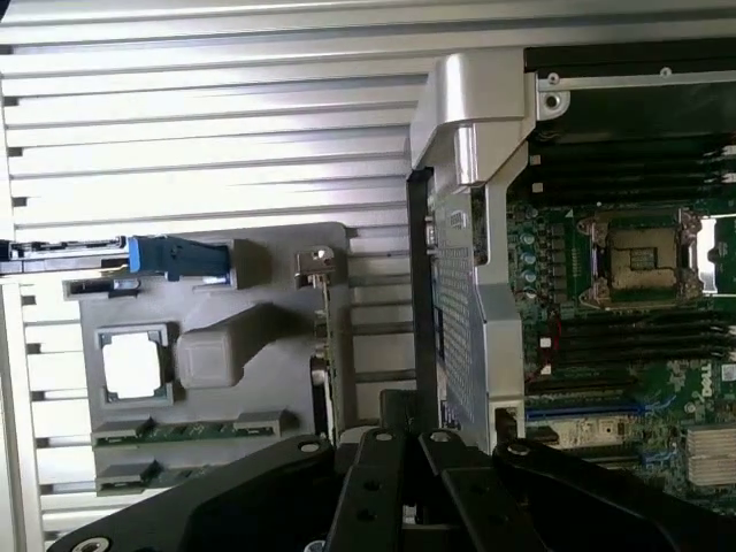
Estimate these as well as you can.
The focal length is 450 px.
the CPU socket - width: 8.1 cm.
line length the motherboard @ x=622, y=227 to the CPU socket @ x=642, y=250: 2.4 cm.
